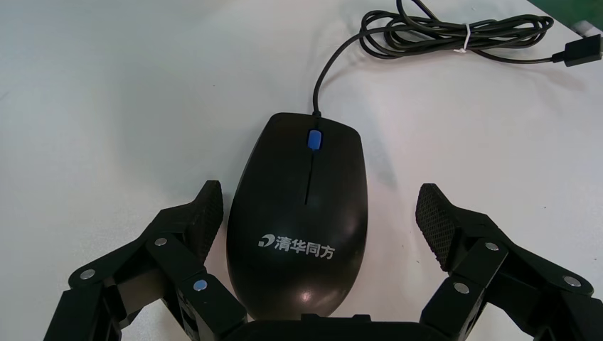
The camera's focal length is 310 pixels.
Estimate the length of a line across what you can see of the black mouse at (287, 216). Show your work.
True size ≈ 6.3 cm
Edges: (230, 216), (367, 216)
Apparent size = 367 - 230 = 137 px
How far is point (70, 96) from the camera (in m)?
0.178
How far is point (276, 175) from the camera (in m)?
0.144
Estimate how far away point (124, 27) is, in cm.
20.7
